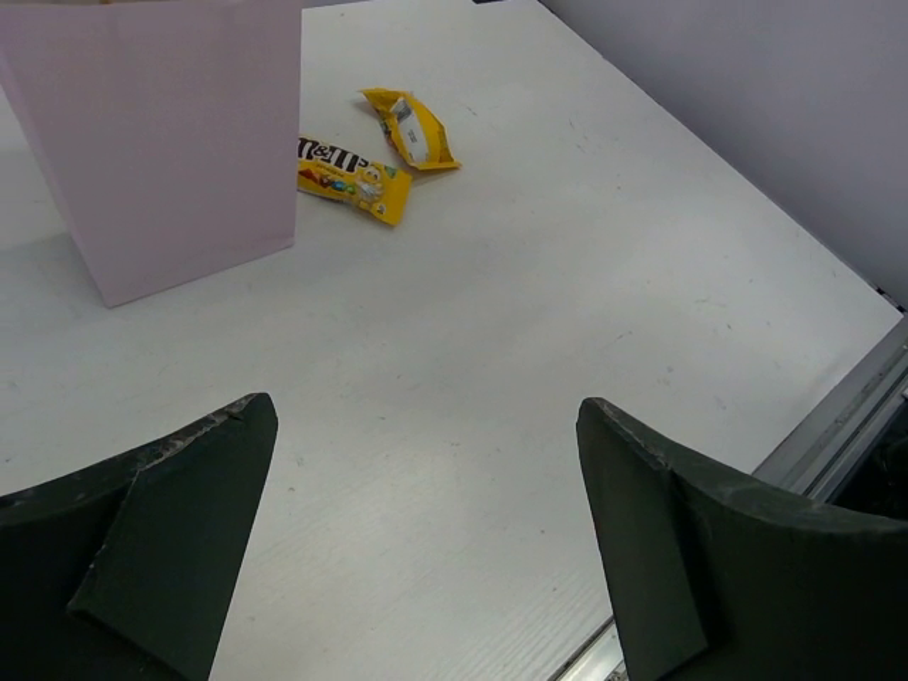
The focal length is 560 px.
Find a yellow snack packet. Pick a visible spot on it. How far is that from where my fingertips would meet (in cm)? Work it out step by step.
Where the fingertips would meet: pixel (423, 408), depth ≈ 14.9 cm
Yellow snack packet: pixel (412, 126), depth ≈ 54.8 cm
Ahead = object depth − fingertip depth = 54.8 − 14.9 = 39.9 cm
Right of the fingertips ≈ -2.5 cm
Down from the fingertips ≈ -23.3 cm
Total distance = √(ahead² + right² + down²) = √(39.9² + (-2.5)² + (-23.3)²) = 46.3 cm
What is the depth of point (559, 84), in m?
0.709
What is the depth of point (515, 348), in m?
0.471
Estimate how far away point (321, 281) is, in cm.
46.0
